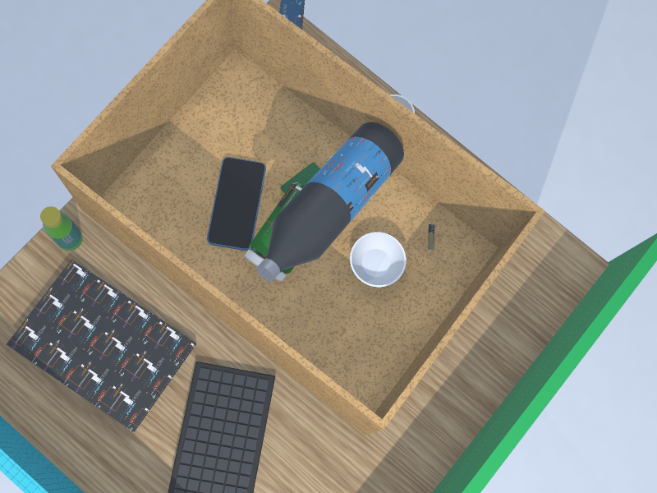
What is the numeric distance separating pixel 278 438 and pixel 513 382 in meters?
0.397

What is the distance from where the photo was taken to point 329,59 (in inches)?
51.88

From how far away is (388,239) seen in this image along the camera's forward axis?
145.2 centimetres

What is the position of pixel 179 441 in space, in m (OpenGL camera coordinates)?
(-0.234, -0.306, -1.359)

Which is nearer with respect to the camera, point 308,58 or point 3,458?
point 3,458

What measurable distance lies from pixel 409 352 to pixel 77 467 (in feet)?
1.826

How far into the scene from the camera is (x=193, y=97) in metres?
1.513

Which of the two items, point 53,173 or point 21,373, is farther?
point 53,173

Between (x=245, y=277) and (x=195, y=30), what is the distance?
1.323 feet

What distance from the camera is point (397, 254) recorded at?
1.454m

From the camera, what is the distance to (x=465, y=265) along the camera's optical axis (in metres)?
1.473

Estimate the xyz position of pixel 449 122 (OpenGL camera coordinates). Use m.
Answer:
(0.354, 0.361, -2.532)

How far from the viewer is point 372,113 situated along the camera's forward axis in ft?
4.516

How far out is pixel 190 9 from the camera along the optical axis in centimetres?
256.1

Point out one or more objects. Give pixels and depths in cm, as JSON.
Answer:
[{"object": "book", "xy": [102, 345], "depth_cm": 138.3}, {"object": "phone", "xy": [236, 204], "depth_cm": 146.2}]

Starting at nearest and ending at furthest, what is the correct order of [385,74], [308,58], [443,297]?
[308,58]
[443,297]
[385,74]

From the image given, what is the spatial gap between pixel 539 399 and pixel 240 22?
762mm

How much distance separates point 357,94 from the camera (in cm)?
135.3
